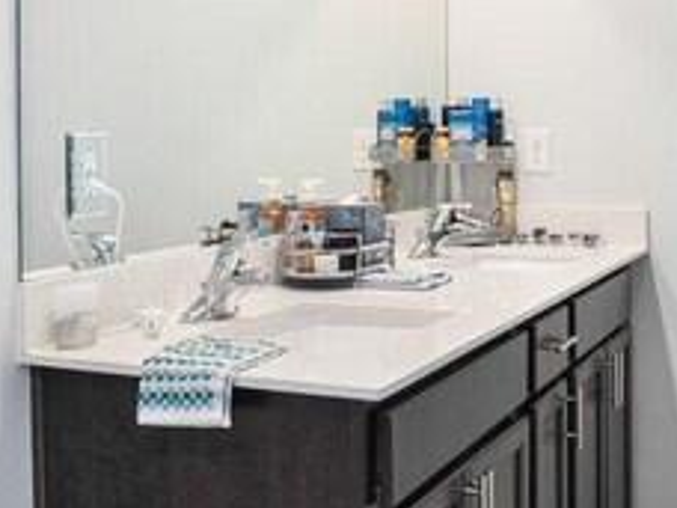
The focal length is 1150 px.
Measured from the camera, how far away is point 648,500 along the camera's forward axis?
3.23 m

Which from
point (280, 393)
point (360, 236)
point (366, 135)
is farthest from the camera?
point (366, 135)

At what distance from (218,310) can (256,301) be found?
0.22 metres

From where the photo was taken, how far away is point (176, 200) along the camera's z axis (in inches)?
86.3

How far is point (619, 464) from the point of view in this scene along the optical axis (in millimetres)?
3079

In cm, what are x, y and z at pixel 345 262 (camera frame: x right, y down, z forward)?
(2, 2, 245)

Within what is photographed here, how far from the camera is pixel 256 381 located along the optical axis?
161 centimetres

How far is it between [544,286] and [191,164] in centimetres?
77

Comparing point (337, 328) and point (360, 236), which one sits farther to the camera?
point (360, 236)

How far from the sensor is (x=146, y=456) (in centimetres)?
173

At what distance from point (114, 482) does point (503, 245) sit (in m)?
1.69

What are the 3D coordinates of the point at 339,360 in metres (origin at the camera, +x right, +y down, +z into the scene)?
(0.00, 0.16, 1.71)

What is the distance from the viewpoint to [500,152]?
10.8 feet

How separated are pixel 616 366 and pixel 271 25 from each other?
127 cm

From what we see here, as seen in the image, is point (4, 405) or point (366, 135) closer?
point (4, 405)

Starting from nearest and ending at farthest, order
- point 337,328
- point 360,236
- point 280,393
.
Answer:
point 280,393
point 337,328
point 360,236

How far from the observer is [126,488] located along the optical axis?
5.77 ft

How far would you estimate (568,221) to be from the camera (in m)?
3.26

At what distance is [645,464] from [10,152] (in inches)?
83.8

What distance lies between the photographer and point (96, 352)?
5.88 ft

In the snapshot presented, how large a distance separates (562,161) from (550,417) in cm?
109

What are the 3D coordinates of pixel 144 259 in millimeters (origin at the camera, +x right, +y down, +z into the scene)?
(-346, 8, 2060)

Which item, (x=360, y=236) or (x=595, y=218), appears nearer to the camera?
(x=360, y=236)
